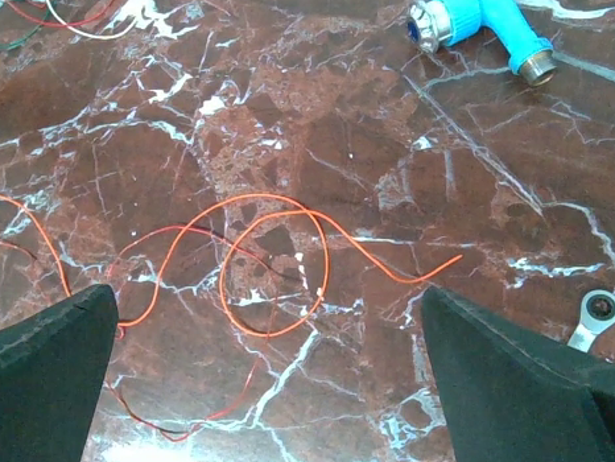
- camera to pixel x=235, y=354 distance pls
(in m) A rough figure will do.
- 0.37 metres.
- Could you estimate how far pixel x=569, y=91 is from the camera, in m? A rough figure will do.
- 0.36 metres.
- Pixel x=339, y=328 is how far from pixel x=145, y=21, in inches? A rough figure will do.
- 12 inches.
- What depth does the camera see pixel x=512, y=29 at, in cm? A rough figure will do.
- 35 centimetres.
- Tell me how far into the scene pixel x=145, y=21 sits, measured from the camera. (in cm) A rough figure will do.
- 45 centimetres.
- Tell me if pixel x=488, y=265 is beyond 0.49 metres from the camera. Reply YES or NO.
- NO.
